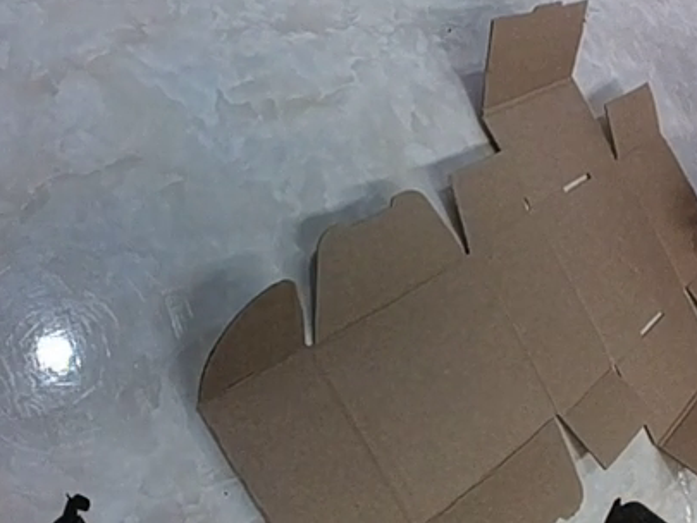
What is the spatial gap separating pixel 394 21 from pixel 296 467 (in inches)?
10.35

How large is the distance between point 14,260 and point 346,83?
0.195m

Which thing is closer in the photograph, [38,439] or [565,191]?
[38,439]

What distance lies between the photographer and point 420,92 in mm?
344

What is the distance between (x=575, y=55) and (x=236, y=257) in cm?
27.1

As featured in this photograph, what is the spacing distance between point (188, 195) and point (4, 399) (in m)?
0.123

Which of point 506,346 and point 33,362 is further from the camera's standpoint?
point 506,346

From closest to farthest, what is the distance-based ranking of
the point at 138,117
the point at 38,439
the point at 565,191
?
the point at 38,439
the point at 138,117
the point at 565,191

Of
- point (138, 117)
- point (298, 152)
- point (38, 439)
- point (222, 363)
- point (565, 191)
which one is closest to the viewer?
point (38, 439)

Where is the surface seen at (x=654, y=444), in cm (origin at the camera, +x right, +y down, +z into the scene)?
(19.1, 11.5, 33.6)

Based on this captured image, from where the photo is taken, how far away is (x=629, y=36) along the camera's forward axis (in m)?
0.460

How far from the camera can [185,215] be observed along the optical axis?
0.268m

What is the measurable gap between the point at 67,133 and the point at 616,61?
0.404 metres

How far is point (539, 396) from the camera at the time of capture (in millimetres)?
310

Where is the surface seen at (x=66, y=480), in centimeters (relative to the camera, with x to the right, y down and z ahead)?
(-11.3, 8.9, 21.6)

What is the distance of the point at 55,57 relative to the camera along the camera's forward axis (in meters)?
0.264

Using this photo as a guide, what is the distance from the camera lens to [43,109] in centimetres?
25.5

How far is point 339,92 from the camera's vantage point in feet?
1.054

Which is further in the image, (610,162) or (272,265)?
(610,162)

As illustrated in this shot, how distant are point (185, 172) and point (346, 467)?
15.3 centimetres

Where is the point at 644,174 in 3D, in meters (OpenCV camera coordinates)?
(0.212, -0.061, 0.398)

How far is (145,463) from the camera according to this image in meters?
0.231

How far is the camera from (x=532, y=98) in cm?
37.3
